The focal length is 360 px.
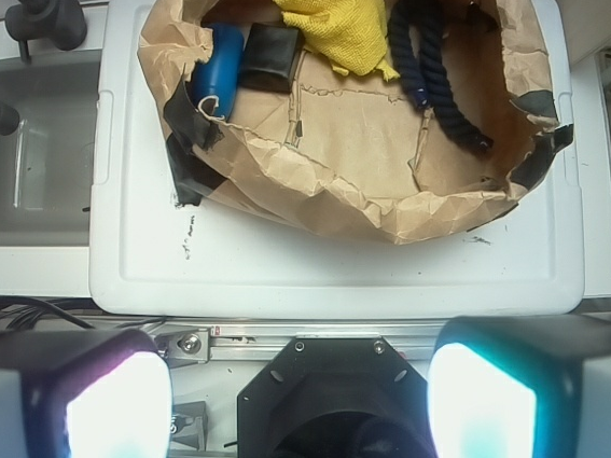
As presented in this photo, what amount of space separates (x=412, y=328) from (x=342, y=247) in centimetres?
8.7

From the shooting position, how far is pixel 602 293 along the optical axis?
0.299 metres

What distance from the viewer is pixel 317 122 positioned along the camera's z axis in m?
0.285

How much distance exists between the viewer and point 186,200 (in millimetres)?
279

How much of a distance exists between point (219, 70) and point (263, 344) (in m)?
0.216

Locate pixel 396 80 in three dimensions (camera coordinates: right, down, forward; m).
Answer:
(0.075, -0.123, 0.293)

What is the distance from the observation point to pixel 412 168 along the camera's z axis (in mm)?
285

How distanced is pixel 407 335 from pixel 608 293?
0.609 ft

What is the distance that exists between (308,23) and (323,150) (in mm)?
99

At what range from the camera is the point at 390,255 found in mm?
287

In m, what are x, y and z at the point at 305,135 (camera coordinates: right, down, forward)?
(0.000, -0.075, 0.284)

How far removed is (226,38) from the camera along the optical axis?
26.4 centimetres

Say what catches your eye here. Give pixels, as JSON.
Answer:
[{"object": "grey sink", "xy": [25, 167]}]

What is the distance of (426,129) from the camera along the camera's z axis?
0.287 m

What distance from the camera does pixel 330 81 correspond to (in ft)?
0.950
